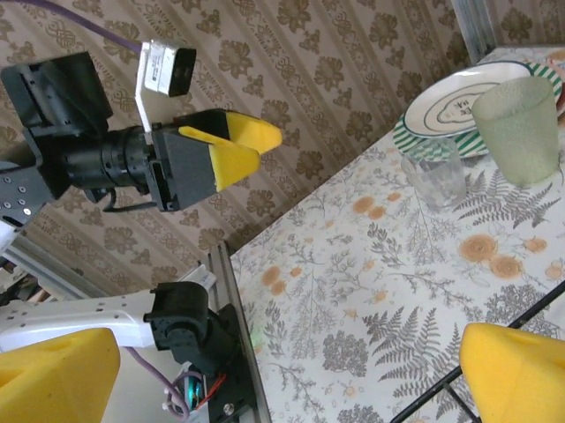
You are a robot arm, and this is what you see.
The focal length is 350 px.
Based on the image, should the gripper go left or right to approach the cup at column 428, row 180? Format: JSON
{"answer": "right"}
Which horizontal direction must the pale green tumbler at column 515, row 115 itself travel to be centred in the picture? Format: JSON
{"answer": "left"}
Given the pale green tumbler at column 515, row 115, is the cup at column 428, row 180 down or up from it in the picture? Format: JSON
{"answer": "down"}
